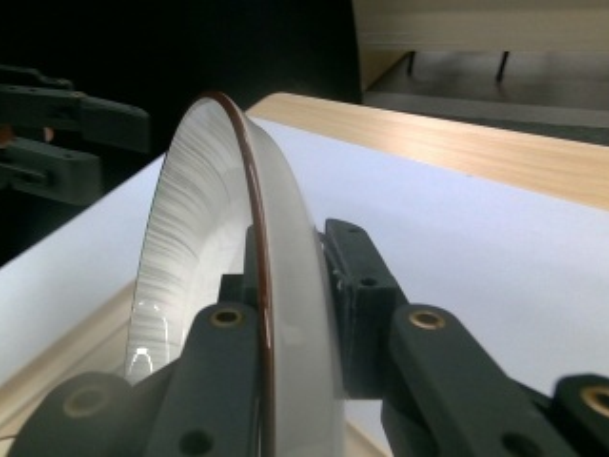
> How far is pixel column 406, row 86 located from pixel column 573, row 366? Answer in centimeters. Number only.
178.5
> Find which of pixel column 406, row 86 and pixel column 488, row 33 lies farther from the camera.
pixel column 406, row 86
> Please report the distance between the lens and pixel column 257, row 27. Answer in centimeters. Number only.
97.0
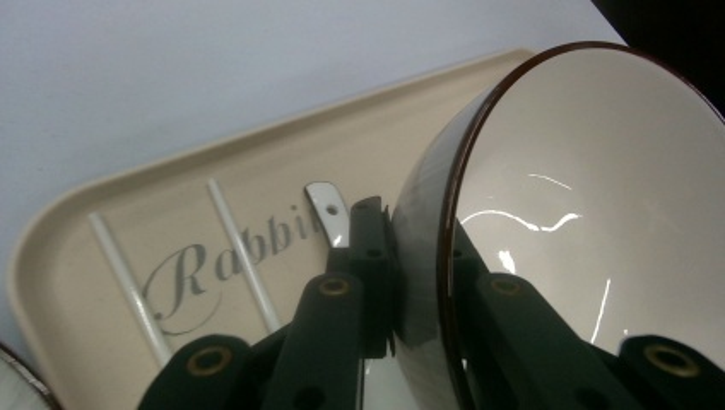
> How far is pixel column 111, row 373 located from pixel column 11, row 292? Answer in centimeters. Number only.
4.2
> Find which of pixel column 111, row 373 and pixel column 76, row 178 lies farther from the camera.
pixel column 76, row 178
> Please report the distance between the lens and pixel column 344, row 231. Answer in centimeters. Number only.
17.7
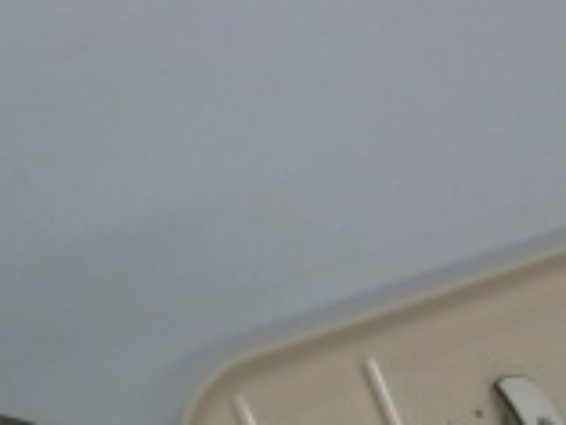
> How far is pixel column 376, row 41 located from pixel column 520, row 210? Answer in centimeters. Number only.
9.2
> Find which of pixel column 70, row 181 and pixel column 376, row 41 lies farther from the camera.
pixel column 376, row 41
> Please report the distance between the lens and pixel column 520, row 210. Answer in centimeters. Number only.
31.7
